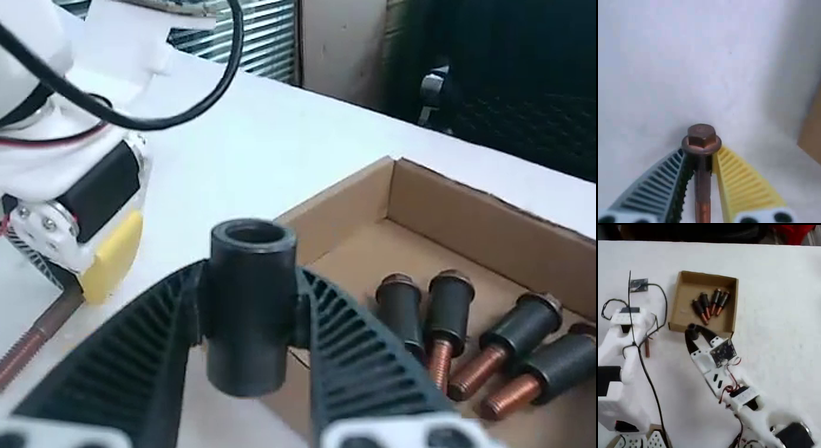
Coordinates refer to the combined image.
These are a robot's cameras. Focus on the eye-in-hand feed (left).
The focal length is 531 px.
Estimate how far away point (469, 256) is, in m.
0.289
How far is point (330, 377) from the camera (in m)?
0.090
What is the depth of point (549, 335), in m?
0.233
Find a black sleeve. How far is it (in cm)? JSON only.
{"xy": [249, 305], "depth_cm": 11.8}
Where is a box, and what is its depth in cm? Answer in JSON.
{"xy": [491, 249], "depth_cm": 28.0}
